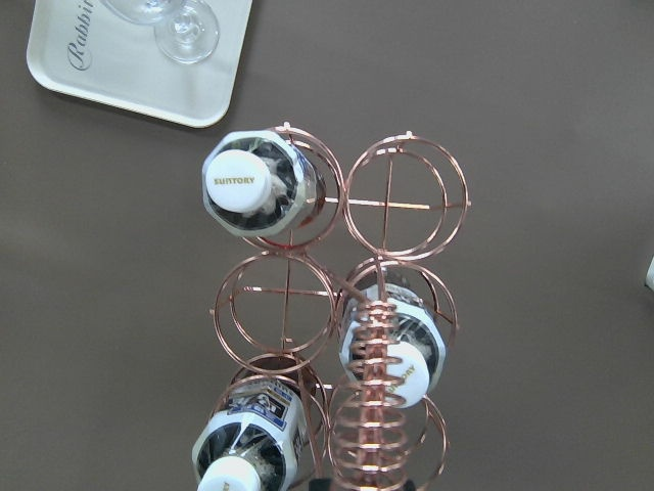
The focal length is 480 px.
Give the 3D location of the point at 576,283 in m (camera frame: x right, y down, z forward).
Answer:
(0.304, 0.043, 0.579)

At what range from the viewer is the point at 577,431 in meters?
0.606

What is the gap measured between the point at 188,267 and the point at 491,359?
38.9 cm

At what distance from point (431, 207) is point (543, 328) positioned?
0.680ft

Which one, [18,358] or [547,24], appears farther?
[18,358]

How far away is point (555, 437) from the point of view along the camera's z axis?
60.7 cm

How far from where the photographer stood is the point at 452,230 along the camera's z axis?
571 mm

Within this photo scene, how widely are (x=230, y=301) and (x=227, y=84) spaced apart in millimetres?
255

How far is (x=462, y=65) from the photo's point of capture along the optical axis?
0.546 meters

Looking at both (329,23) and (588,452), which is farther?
(588,452)

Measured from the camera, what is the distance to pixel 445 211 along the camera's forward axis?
562 millimetres

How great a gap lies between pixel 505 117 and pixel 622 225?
0.637 ft

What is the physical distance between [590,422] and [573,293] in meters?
0.173

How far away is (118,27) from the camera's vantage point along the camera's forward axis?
541 mm

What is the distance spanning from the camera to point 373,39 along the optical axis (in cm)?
54.2

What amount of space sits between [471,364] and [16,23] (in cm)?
67.1

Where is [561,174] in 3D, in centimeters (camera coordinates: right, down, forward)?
(27.7, -8.7, 56.2)

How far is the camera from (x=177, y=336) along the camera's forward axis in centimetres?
58.7

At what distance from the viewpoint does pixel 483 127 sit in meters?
0.555

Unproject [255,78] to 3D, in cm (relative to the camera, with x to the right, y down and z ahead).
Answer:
(-8.2, -19.5, 54.6)

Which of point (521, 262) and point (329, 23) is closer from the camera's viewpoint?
point (329, 23)
